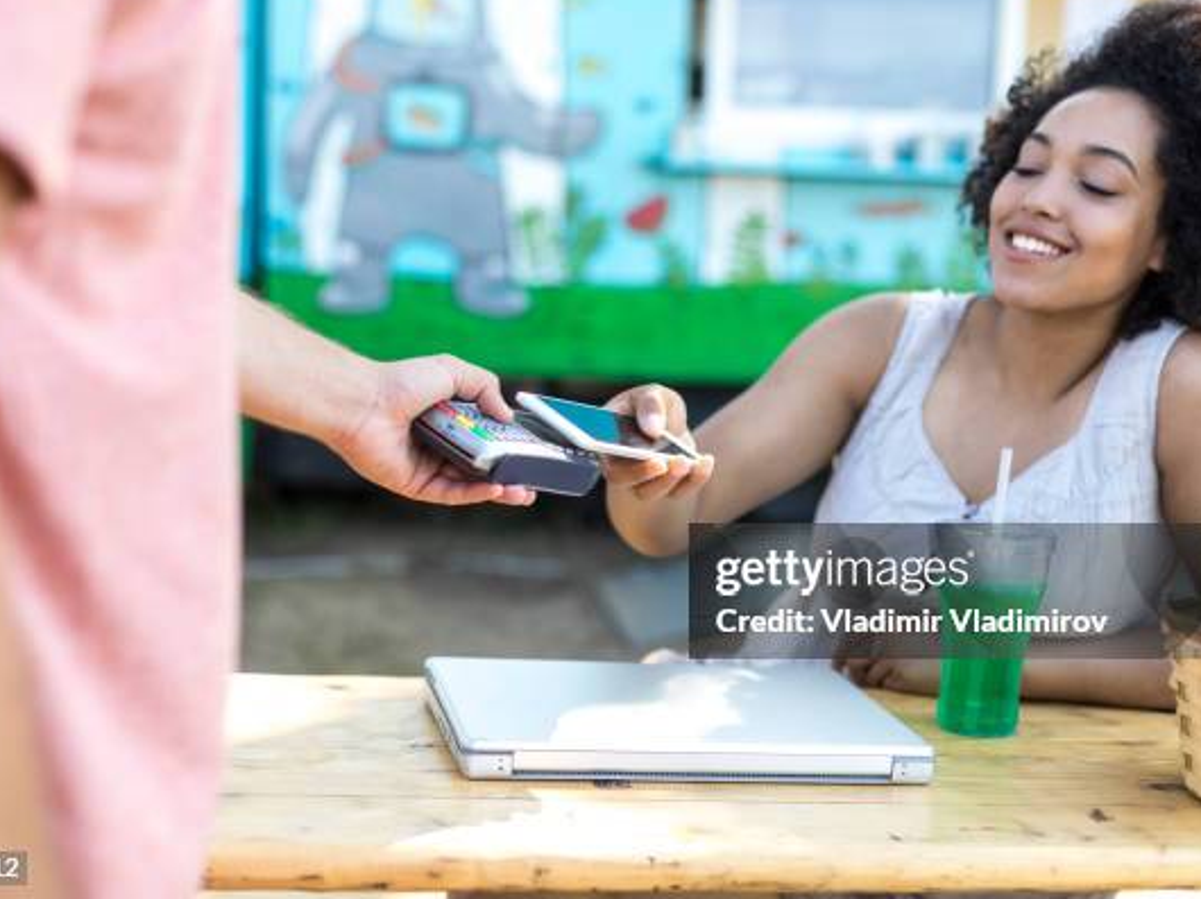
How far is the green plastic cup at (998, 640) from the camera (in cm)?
165.0
